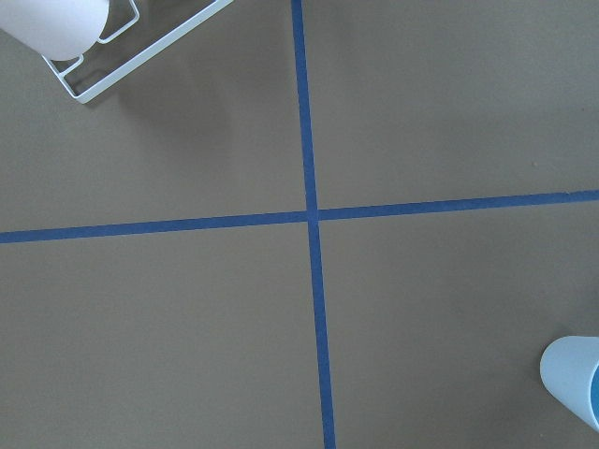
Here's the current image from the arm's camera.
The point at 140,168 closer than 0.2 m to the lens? no
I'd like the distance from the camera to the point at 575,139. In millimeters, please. 399
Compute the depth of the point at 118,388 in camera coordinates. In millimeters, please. 384
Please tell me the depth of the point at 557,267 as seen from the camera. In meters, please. 0.391
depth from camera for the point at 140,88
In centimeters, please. 40.3
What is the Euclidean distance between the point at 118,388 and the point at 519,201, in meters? 0.397
